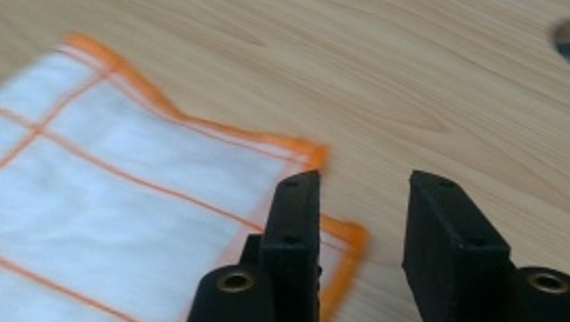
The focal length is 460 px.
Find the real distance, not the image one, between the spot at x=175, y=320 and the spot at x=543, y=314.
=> roughly 11.7 cm
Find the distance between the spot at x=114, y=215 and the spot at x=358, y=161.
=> roughly 9.6 cm
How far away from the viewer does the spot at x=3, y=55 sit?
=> roughly 22.7 cm
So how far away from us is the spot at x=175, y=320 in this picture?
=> roughly 14.7 cm
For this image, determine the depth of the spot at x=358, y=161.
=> roughly 18.6 cm
